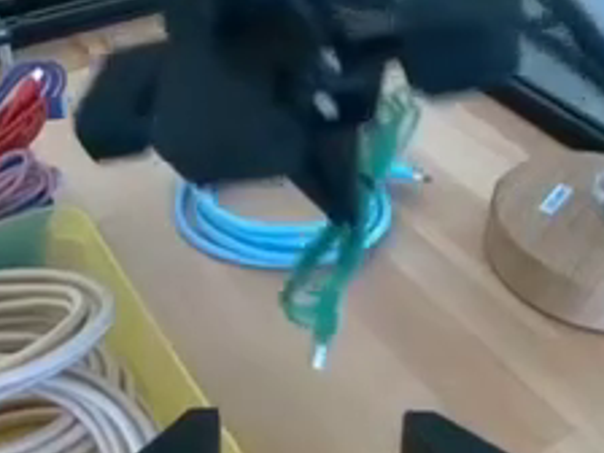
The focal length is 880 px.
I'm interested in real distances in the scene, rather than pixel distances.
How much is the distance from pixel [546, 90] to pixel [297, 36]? 17.7 in.
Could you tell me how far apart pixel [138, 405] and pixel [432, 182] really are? 11.9 in.
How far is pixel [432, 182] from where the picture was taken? 24.7 in.
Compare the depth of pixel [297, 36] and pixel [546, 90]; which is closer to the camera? Pixel [297, 36].
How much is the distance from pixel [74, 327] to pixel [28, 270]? 2.7 in.
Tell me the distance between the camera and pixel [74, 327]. 15.6 in.
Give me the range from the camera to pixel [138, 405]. 15.8 in.
